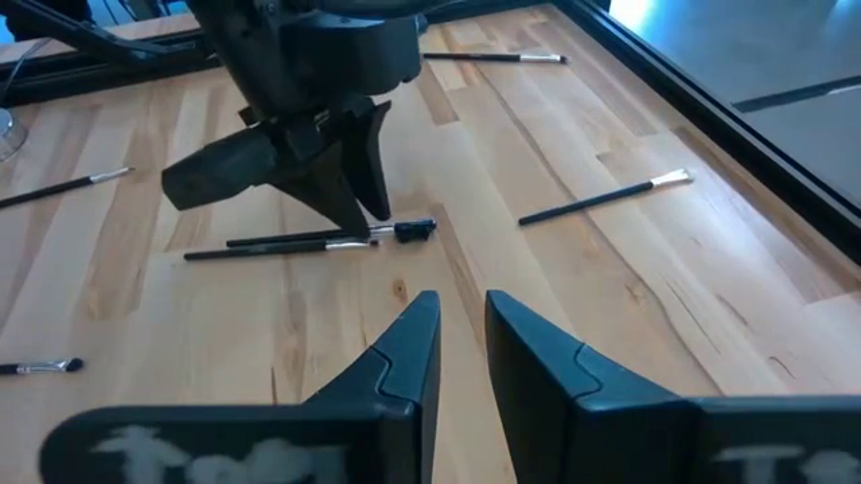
hand lateral shift for the thin dark stick @ (674, 176): right by 175 mm
forward gap from the gripper tips along the gripper's pointing direction to the thin dark stick @ (674, 176): 228 mm
